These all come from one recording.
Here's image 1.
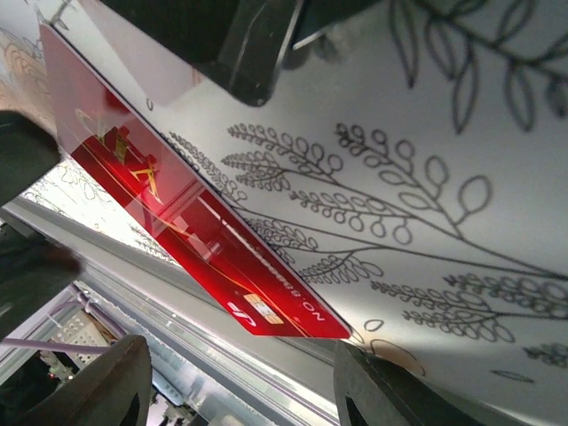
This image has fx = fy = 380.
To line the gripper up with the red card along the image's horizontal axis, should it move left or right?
left
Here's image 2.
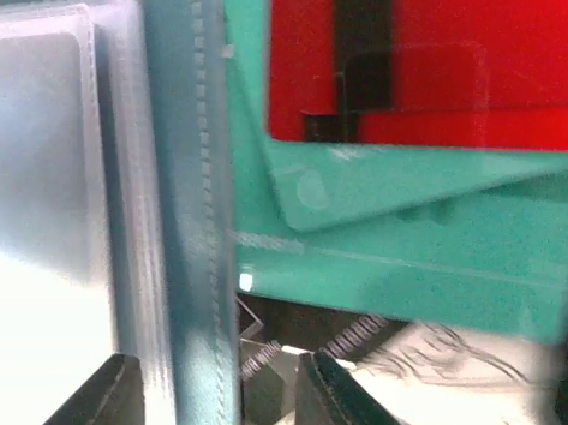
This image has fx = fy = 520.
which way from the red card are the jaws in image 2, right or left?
left
